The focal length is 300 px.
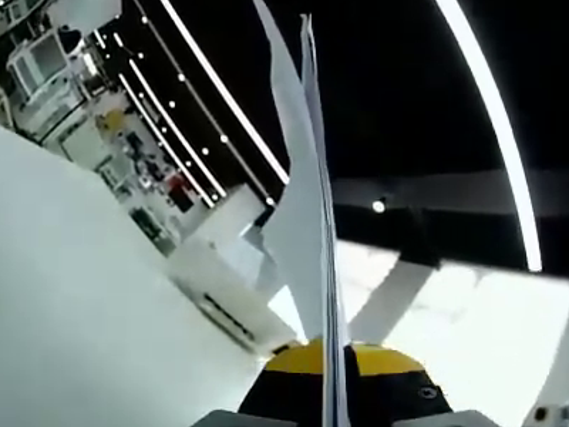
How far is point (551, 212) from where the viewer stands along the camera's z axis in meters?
1.79

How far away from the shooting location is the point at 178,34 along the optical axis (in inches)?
166.95

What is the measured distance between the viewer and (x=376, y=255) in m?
4.29

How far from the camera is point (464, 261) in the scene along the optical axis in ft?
10.22

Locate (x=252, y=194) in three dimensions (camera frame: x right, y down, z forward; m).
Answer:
(-0.680, -0.400, 6.337)

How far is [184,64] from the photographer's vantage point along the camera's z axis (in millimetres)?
4802

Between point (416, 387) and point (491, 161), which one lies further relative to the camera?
point (491, 161)

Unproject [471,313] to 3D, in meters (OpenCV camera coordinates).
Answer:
(1.857, 1.060, 2.508)

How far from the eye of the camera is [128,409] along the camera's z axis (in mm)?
135

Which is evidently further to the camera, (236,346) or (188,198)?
(188,198)

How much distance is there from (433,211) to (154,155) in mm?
5515

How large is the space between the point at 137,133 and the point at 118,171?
4.606ft

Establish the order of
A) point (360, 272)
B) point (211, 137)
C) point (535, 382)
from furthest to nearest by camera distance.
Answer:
point (211, 137), point (360, 272), point (535, 382)

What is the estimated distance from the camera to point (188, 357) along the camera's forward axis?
1.086 ft

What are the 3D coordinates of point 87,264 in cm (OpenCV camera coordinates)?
(-22.0, 5.6, 27.6)

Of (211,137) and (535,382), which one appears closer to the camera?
(535,382)

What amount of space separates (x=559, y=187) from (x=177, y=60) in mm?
5951

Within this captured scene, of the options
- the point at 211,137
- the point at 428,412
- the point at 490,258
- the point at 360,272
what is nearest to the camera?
the point at 428,412

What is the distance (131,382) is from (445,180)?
115.88 inches

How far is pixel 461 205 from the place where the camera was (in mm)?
2612

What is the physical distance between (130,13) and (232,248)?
658.4 cm

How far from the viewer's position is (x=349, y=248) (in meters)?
4.85

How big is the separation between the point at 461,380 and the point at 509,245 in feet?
5.13
